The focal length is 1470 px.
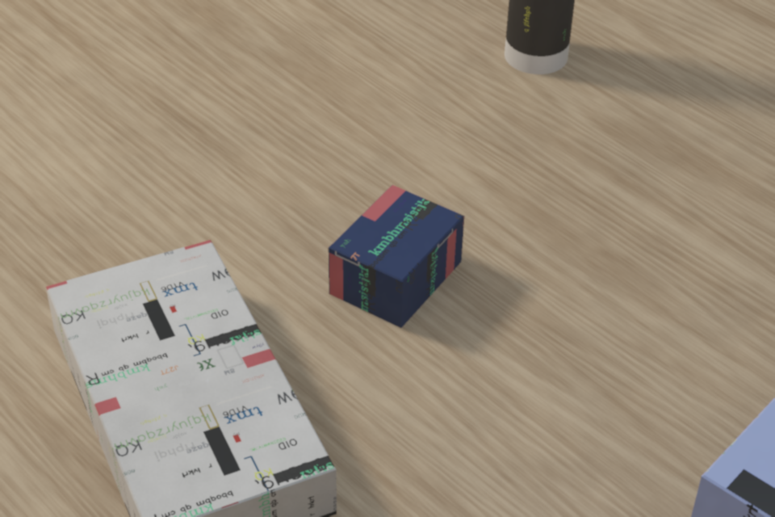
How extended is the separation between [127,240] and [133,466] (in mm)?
207

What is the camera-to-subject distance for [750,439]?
581 millimetres

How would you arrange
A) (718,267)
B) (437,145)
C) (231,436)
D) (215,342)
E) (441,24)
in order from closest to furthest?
(231,436) → (215,342) → (718,267) → (437,145) → (441,24)

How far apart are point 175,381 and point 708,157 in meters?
0.394

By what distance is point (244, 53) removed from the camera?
1.026m

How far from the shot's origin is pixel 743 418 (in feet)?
2.588

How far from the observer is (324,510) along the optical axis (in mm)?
732

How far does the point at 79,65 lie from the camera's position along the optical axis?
1.013 metres

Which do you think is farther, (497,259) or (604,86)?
(604,86)

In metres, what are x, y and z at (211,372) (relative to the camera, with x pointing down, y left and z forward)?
(0.059, 0.090, 0.758)

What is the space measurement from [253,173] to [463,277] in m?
0.160

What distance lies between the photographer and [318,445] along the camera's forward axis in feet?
2.374

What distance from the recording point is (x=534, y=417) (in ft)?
2.583

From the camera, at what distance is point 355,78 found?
1.007 m

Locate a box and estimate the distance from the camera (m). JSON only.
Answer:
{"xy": [189, 393], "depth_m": 0.747}

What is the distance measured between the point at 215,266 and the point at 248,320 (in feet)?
0.151

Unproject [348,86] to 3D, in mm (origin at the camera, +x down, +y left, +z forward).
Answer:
(-117, 27, 1000)
